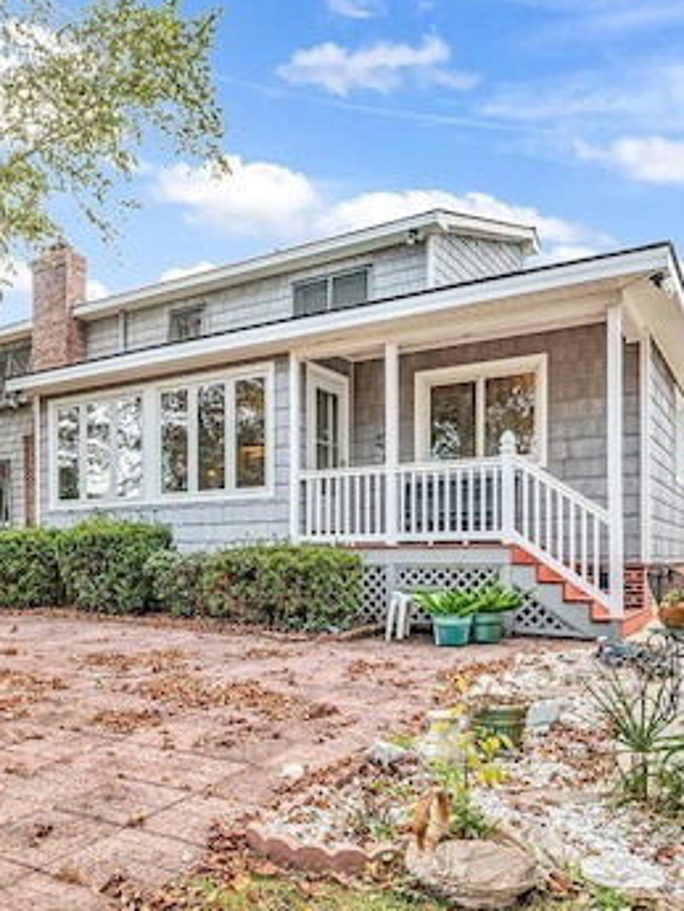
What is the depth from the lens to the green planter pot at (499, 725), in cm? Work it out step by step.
Opposite edges: (470, 725), (526, 725)
Real span across the line of sight ~ 29.0 cm
Span in the image = 526 - 470 = 56 px
Focal length ~ 810 px
Depth = focal length * real span / span in the image = 810 * 29.0 / 56 = 419.5 cm
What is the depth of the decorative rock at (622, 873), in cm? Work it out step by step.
Opposite edges: (579, 868), (666, 876)
Real span across the line of sight ~ 28.8 cm
Span in the image = sqrt((666 - 579)**2 + (876 - 868)**2) = 87 px
Depth = focal length * real span / span in the image = 810 * 28.8 / 87 = 268.1 cm
